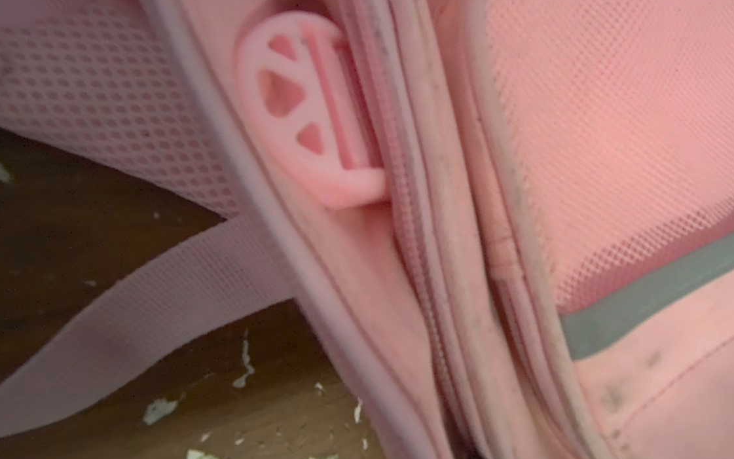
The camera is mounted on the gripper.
### How much distance separates the camera from pixel <704, 425>?
9.7 cm

### how far away is pixel <639, 343> from pixel <704, 425>
3.0 cm

### Compared to pixel <500, 156>, how much farther from the lens is pixel <115, 217>?
6.6 cm

### What is the depth value of pixel <140, 332>?
14.9 cm

### Straight-line distance, pixel <469, 219> to pixel <115, 217>?
11.5 cm

### So how far away from us is pixel <562, 146> in this picture?
9.0 cm

